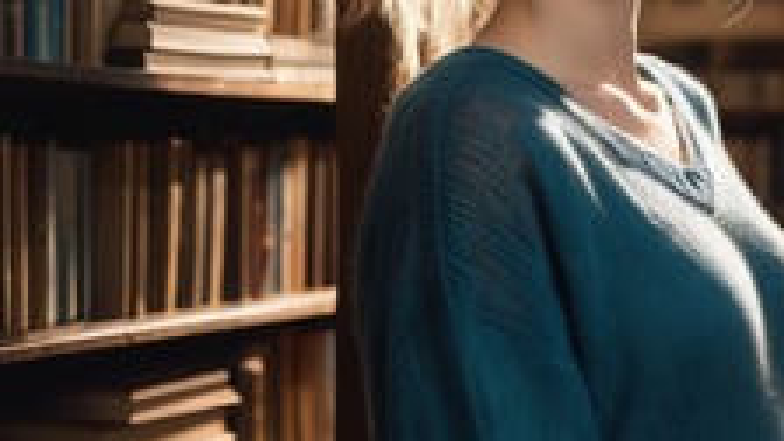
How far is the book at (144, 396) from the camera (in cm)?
257.2
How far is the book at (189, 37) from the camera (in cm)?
263.3
